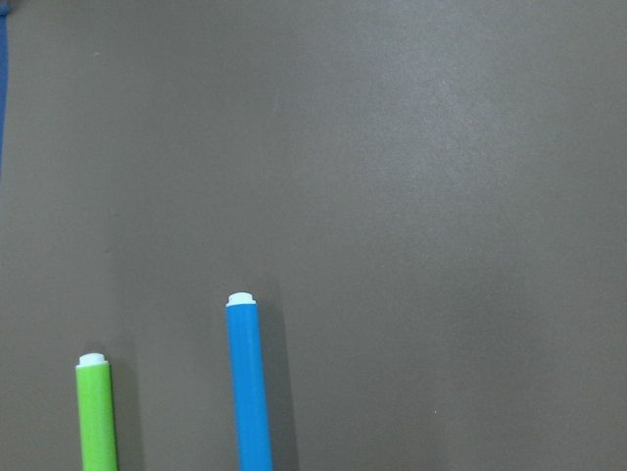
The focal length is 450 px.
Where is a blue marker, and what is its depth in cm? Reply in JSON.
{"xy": [242, 321], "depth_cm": 22.3}
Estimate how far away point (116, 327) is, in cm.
24.5
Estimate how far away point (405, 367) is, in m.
0.22
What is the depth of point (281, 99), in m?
0.26
